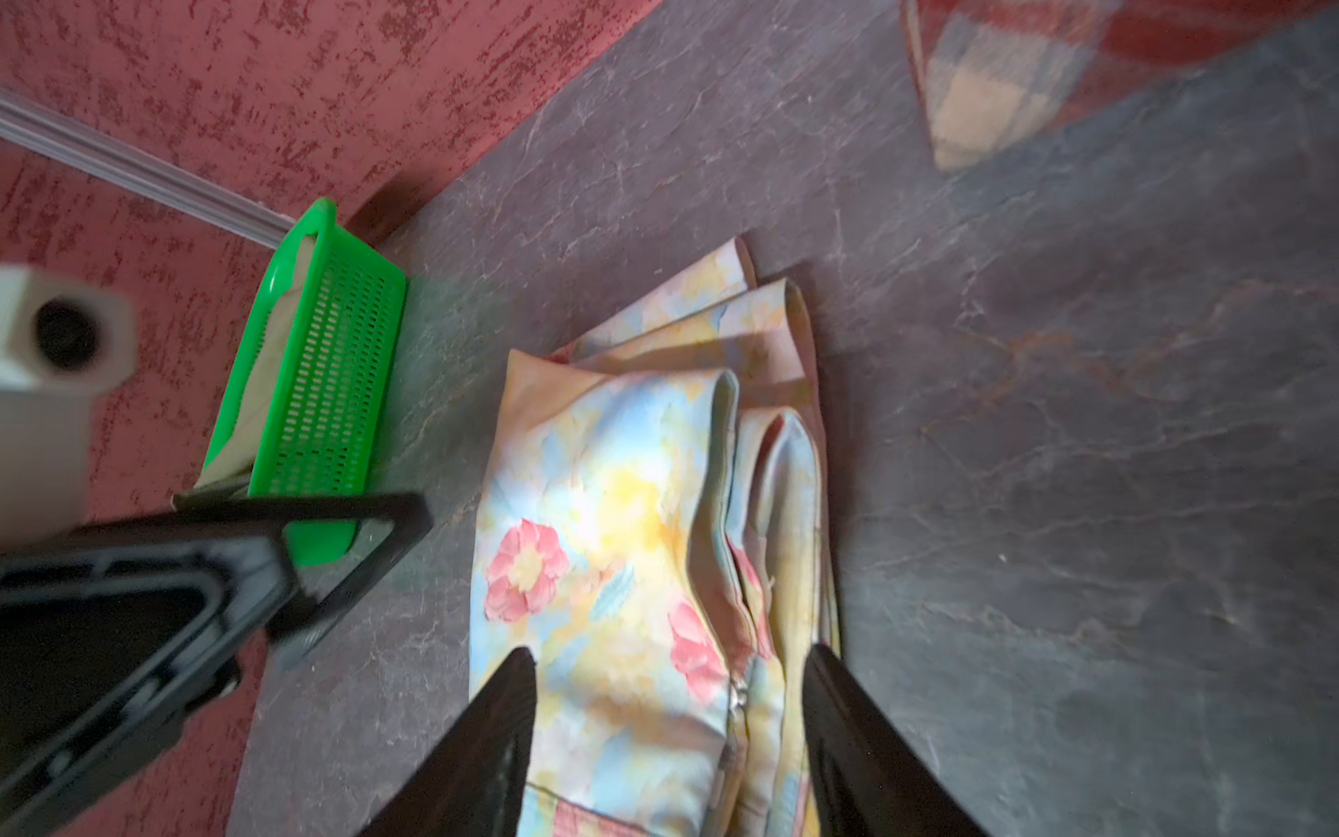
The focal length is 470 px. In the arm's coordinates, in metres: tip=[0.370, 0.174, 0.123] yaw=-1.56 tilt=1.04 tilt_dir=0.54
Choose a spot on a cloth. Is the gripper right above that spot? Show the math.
Cloth: pixel (653, 570)
Where the gripper would land: (850, 639)
Offset right in the image ~ -0.059 m
Offset up in the image ~ 0.024 m
Image right, in the arm's axes = (cos(yaw), sin(yaw)) = (cos(-1.56), sin(-1.56)) = (0.011, -1.000)
Image up, in the arm's axes = (-sin(yaw), cos(yaw)) = (1.000, 0.011)
Move = offset right * image right + offset up * image up = -0.059 * (0.011, -1.000) + 0.024 * (1.000, 0.011) = (0.023, 0.059) m
New position = tip + move = (0.370, 0.174) + (0.023, 0.059) = (0.393, 0.233) m
Length of the move = sqrt(0.023**2 + 0.059**2) = 0.063 m
Lined up (within 0.02 m)? 0.063 >= 0.02, so no
